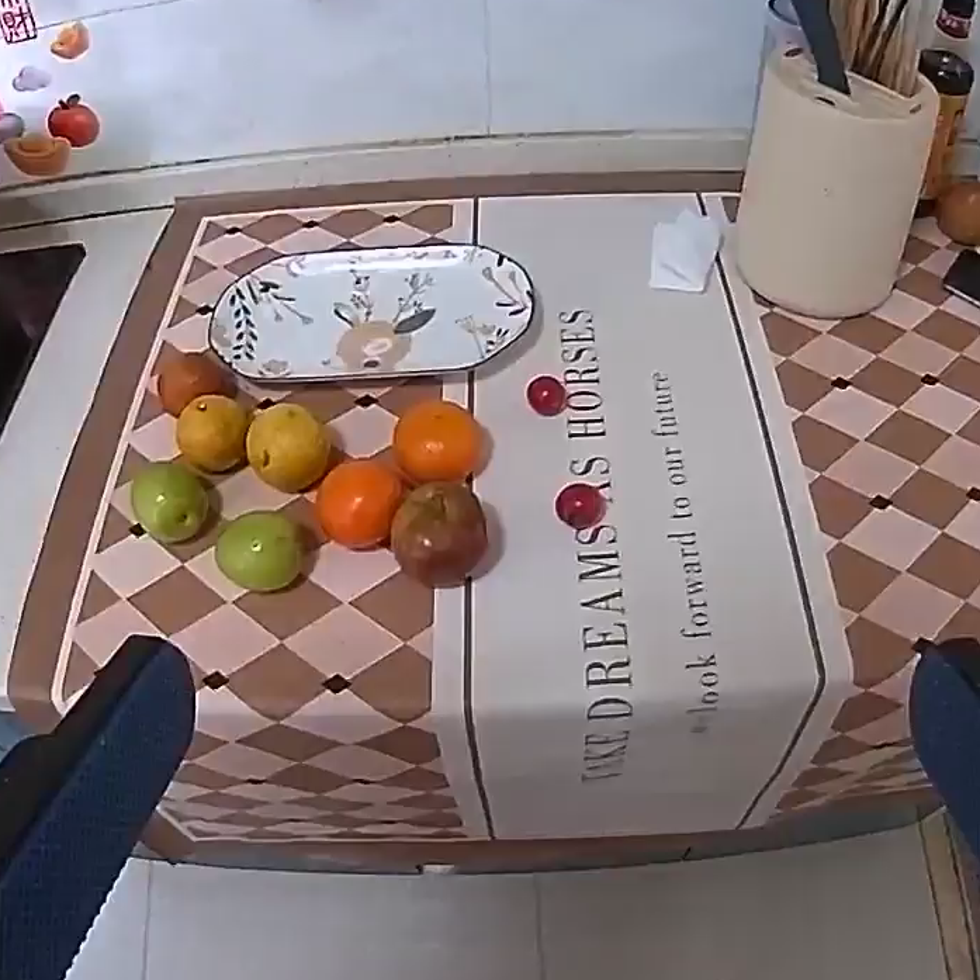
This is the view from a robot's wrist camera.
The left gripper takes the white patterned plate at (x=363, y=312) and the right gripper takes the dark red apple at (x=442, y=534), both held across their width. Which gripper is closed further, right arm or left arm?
Right arm.
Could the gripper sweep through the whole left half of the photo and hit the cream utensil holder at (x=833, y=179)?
No.
